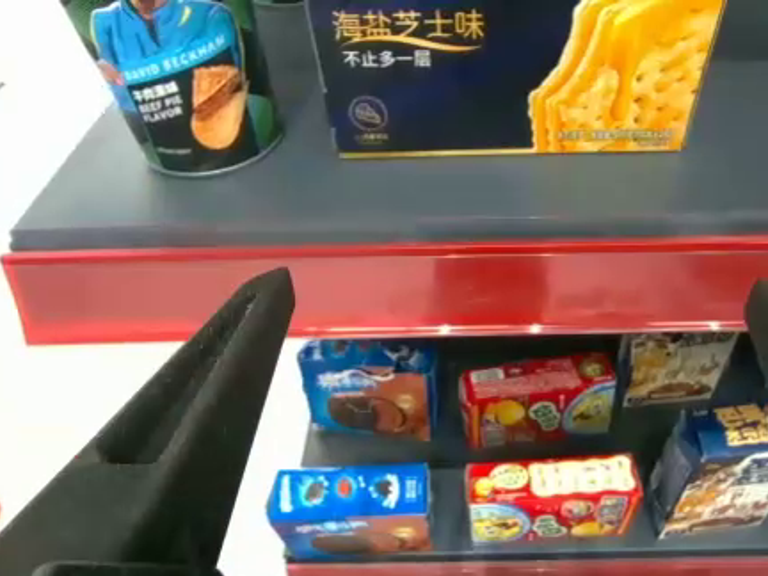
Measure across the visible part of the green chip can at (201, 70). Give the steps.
Real size ≈ 6.6 cm
Edge pixels: (113, 94), (262, 54)
Size in the image = √((262 - 113)² + (94 - 54)²) = 154 px
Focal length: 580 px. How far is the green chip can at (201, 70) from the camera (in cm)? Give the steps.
Distance = focal length · real size / size in the image = 580 · 6.6 / 154 = 24.9 cm
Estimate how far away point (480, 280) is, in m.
0.251
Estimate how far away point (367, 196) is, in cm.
26.7
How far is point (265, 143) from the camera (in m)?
0.286
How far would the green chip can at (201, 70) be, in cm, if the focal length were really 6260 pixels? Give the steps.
Distance = focal length · real size / size in the image = 6260 · 6.6 / 154 = 268.3 cm
